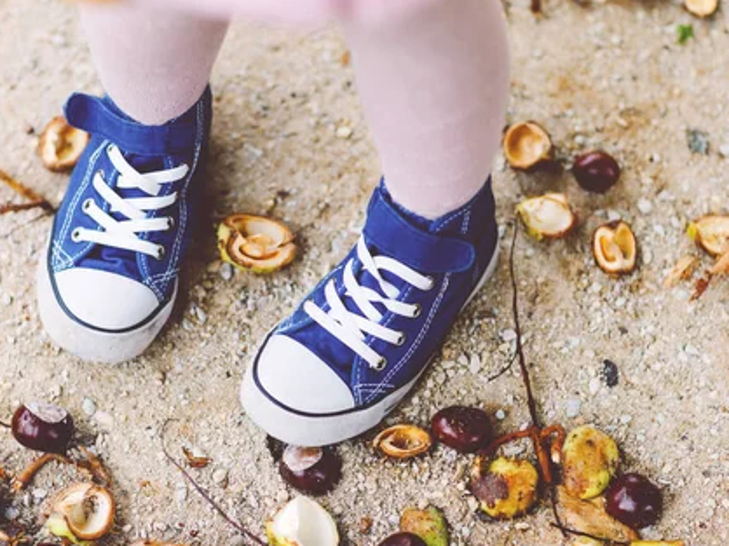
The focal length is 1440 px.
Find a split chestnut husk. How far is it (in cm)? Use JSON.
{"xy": [255, 243], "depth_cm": 77.7}
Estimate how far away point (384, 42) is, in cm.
56.2
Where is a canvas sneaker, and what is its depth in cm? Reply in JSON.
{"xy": [119, 229], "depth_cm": 73.7}
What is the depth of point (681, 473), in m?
0.731
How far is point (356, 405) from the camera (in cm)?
72.2
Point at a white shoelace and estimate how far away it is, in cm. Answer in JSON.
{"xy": [367, 306], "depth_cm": 71.5}
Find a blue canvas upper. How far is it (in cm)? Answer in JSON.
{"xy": [145, 161], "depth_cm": 73.2}
